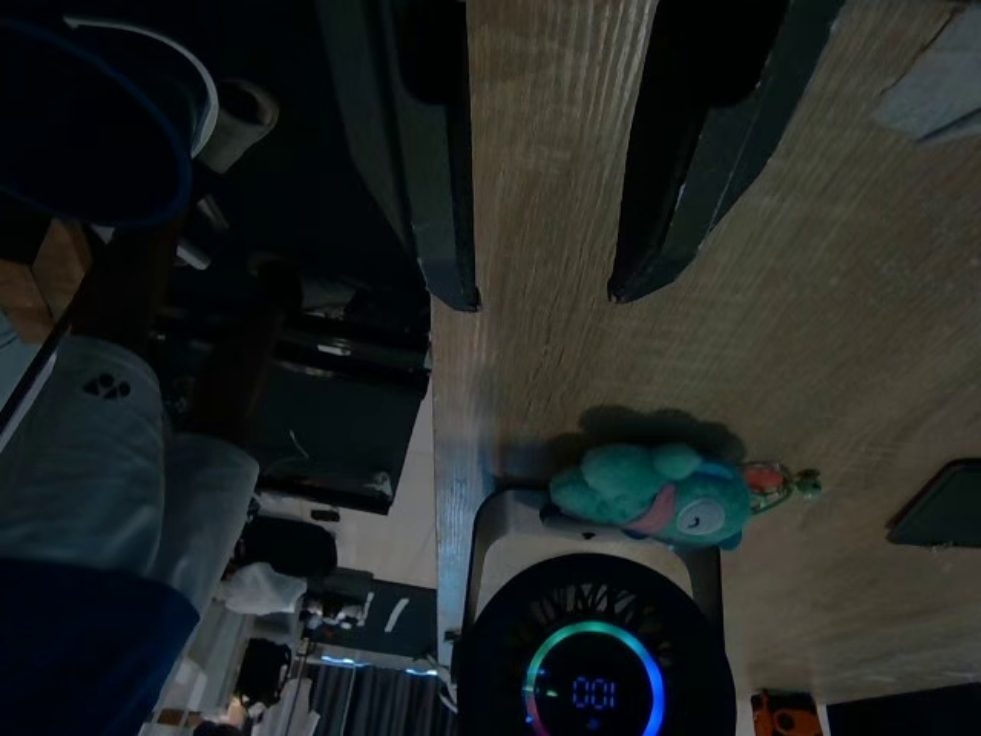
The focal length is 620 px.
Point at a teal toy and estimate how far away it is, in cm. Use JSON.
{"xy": [669, 494], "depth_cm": 27.6}
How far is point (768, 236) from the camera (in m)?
0.189
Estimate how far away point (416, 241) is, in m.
0.083
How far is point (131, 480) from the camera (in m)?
0.737
